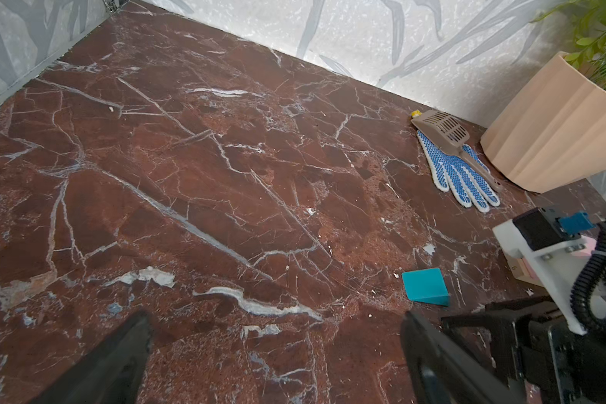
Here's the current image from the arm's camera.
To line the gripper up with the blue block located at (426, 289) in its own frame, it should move 181 mm to the right and 159 mm down.
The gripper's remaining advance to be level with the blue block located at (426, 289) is 153 mm.
